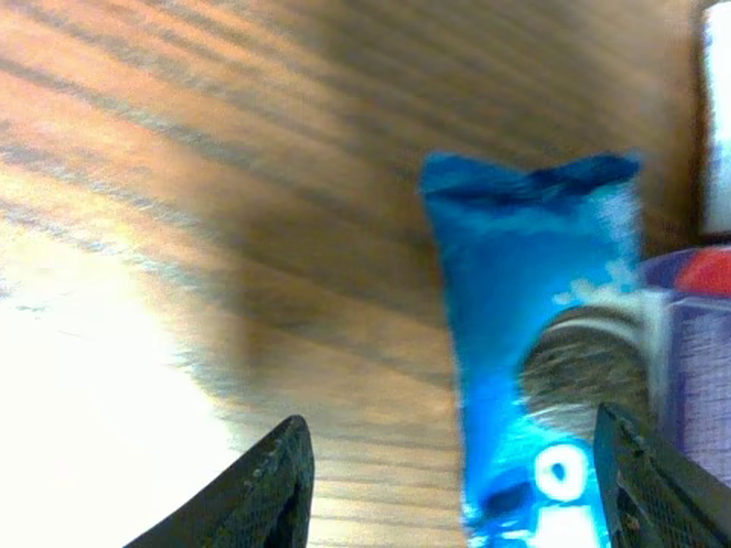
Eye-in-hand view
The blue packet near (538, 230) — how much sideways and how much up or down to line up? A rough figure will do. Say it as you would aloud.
Three centimetres right, three centimetres up
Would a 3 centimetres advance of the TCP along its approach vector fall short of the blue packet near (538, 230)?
Yes
